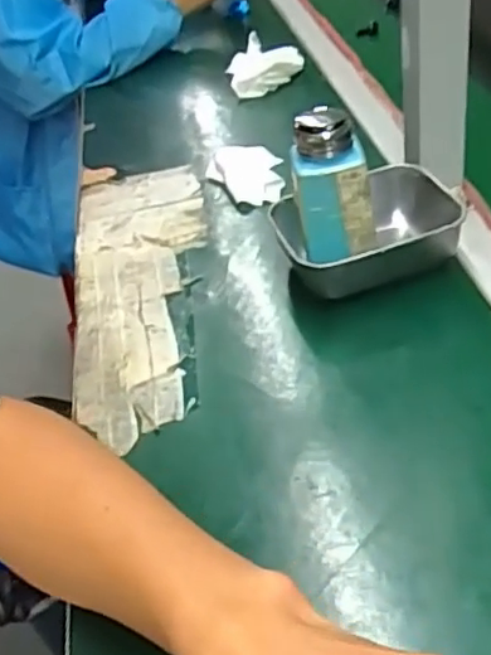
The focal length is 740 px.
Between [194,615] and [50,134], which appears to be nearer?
[194,615]

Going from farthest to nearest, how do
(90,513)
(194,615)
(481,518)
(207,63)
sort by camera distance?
(207,63)
(481,518)
(90,513)
(194,615)

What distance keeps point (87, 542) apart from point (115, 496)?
0.90 inches

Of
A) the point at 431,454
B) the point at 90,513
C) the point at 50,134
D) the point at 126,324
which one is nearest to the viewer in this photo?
the point at 90,513

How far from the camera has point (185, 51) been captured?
101.5cm

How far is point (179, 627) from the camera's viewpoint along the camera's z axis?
29.7cm

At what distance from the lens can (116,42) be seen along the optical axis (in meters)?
0.987

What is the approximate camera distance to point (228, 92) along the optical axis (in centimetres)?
90.5

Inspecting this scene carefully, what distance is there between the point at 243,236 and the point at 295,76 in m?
0.340

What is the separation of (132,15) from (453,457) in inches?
31.55

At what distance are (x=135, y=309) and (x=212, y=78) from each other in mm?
481

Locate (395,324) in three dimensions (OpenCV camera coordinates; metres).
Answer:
(0.111, -0.003, 0.538)

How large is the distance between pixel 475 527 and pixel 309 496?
9.3 cm

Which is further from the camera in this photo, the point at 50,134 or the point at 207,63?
the point at 50,134

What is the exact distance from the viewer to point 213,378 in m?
0.511

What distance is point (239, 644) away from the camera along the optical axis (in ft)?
0.926

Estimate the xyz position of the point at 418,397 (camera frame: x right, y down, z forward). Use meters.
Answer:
(0.113, 0.045, 0.476)

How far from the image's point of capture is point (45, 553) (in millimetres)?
369

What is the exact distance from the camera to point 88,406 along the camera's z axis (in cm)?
51.1

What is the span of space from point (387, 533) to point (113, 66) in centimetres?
78.5

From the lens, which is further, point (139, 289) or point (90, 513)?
point (139, 289)

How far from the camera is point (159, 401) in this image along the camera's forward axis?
1.648ft

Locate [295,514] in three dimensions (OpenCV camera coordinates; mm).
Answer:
(28, 104, 420)
